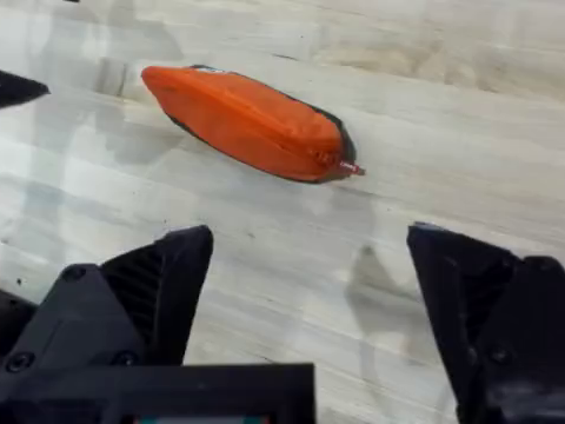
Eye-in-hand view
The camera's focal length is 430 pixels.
gripper opening for the orange bag	7.9 cm
